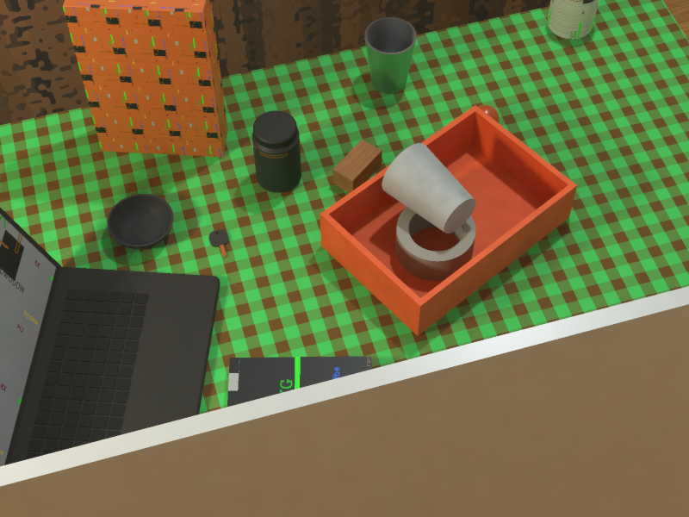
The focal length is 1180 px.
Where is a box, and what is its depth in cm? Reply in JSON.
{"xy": [151, 74], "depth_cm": 163.8}
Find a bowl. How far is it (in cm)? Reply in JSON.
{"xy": [140, 221], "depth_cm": 170.4}
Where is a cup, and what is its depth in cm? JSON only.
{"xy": [389, 65], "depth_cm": 178.2}
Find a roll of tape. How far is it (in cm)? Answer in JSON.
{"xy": [427, 258], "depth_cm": 160.6}
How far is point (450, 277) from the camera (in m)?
1.560
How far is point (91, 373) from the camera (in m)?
1.551
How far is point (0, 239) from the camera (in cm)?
153.5
